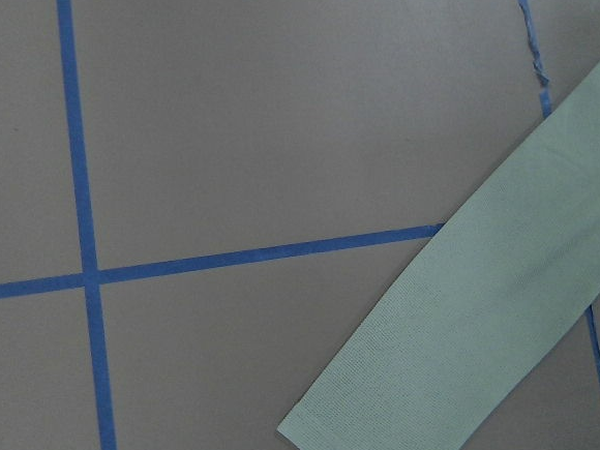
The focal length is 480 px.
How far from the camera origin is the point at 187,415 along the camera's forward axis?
339mm

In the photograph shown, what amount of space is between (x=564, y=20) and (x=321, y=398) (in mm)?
417

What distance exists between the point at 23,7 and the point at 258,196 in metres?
0.220

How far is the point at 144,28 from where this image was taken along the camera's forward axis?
37.5 cm

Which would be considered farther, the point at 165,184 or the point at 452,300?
the point at 452,300

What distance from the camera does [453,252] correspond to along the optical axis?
39.6 centimetres

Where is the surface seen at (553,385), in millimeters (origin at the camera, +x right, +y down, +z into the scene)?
(214, 135, 399)

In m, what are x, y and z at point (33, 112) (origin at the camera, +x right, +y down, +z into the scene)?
(-0.191, -0.081, 0.349)

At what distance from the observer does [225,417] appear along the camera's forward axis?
343 mm

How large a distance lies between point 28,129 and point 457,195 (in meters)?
0.336

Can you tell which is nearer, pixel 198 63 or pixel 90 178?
pixel 90 178

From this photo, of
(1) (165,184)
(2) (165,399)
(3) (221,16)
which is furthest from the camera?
(3) (221,16)

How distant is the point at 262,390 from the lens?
35.1cm

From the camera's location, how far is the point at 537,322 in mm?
403

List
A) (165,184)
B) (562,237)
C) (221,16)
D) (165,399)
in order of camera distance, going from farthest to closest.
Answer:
(562,237), (221,16), (165,184), (165,399)

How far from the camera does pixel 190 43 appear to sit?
0.380 m

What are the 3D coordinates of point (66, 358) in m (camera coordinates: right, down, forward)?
(-0.159, 0.091, 0.329)

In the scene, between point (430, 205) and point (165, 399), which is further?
point (430, 205)

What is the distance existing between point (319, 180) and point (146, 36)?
0.565 feet

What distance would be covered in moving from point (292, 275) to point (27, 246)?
187 millimetres

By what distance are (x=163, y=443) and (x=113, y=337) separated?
8.1 cm

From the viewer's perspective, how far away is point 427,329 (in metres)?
0.383

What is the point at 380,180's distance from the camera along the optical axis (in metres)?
0.395
